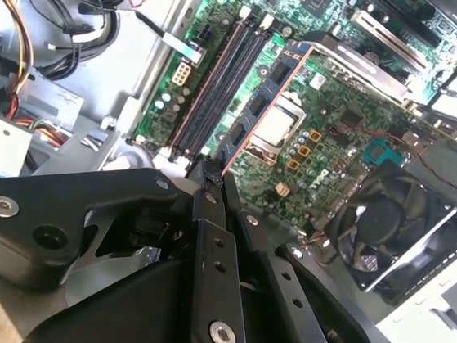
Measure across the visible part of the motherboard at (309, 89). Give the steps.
True size ≈ 24.3 cm
Edges: (188, 29), (416, 143)
Apparent size = √((416 - 188)² + (143 - 29)²) = 255 px
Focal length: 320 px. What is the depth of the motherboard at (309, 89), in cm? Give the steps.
Depth = focal length × true size / apparent size = 320 × 24.3 / 255 = 30.5 cm
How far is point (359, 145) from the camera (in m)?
0.35
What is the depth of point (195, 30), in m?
0.29
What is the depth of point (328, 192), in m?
0.37
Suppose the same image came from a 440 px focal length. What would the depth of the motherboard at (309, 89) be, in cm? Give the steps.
Depth = focal length × true size / apparent size = 440 × 24.3 / 255 = 41.9 cm
